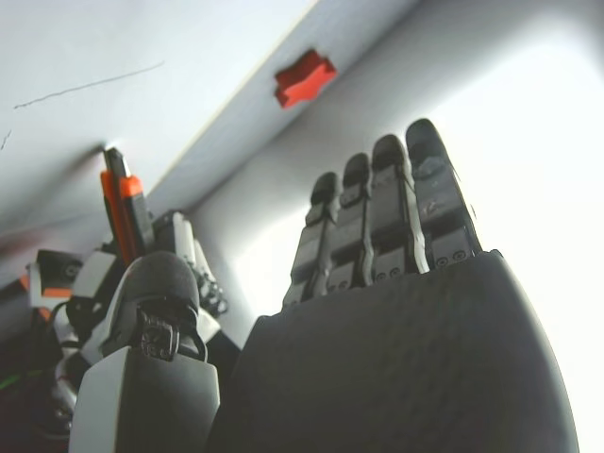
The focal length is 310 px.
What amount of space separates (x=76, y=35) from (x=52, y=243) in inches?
10.02

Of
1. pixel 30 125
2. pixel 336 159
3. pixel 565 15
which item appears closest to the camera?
pixel 30 125

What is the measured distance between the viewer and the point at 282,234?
0.463 m

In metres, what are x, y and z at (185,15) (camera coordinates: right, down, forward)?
(-0.064, -0.104, 0.142)

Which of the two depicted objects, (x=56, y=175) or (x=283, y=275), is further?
(x=283, y=275)

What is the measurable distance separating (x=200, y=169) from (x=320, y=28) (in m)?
0.198

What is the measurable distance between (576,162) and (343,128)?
0.814 feet

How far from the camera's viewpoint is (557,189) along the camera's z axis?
0.326 meters

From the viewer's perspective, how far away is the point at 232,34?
174 mm

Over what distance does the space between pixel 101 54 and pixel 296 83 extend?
0.158 m

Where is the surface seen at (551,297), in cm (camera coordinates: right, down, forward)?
(26.9, 6.7, 36.4)

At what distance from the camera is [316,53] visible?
0.849 ft

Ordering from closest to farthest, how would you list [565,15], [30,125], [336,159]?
1. [30,125]
2. [565,15]
3. [336,159]

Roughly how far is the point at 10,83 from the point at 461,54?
344 mm

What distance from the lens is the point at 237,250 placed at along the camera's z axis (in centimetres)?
50.2

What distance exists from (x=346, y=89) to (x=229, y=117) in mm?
152

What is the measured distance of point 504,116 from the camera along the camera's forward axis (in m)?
0.317

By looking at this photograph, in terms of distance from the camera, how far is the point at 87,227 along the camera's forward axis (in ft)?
1.017

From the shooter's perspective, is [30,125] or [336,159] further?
[336,159]

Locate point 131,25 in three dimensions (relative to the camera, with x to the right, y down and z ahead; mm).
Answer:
(-81, -91, 129)

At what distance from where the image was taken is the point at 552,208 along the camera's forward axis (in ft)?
1.098

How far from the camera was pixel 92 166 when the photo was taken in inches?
8.27

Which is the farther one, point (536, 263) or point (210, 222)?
point (210, 222)
